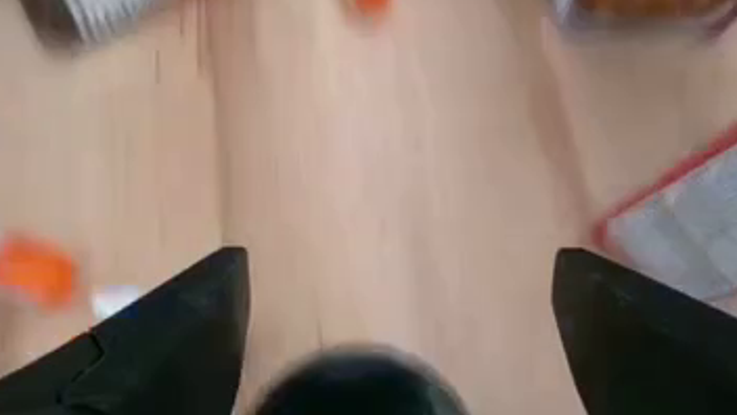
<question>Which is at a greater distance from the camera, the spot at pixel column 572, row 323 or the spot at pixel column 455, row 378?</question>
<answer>spot at pixel column 455, row 378</answer>
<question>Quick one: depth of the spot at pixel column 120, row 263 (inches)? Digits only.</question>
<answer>9.4</answer>
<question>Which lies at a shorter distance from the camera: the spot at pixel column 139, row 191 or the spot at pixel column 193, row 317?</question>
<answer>spot at pixel column 193, row 317</answer>
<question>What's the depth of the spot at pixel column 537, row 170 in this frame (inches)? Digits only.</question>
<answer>10.4</answer>
